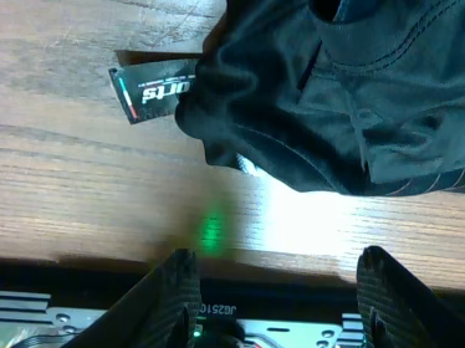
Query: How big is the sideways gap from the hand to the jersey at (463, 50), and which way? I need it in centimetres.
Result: That's 6.4 centimetres right.
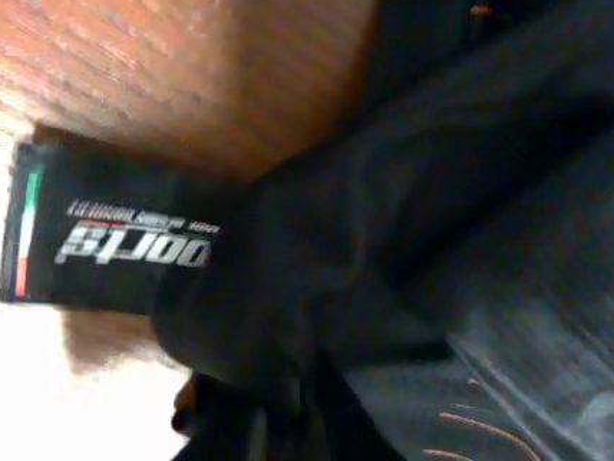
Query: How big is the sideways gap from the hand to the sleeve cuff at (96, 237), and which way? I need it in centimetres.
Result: That's 3.3 centimetres left.
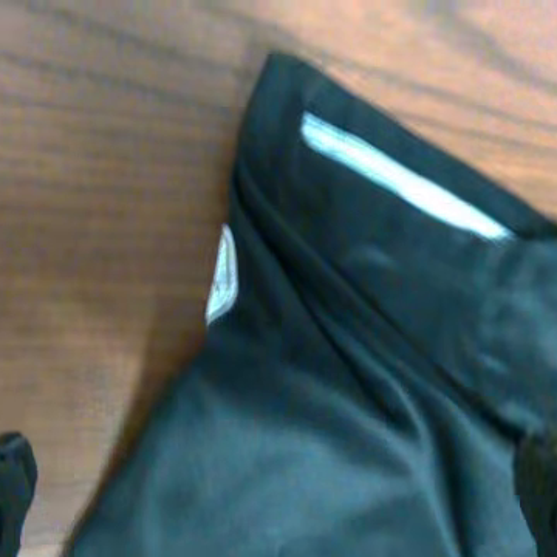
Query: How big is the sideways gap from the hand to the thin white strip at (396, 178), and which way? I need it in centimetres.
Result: That's 4.4 centimetres right.
